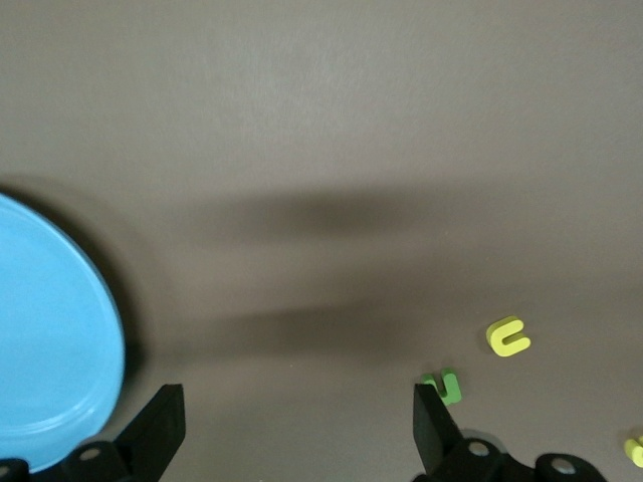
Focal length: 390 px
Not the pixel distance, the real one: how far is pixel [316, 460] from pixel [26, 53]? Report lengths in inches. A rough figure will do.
I'd say 13 inches.
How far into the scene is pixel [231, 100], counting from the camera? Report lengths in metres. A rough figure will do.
Looks like 0.22 metres.
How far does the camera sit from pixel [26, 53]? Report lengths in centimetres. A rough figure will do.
It's about 22 centimetres away.
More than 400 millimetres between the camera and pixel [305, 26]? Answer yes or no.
No
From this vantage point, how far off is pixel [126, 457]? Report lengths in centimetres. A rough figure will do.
It's 11 centimetres away.
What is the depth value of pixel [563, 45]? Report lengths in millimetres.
Estimated at 219 millimetres.
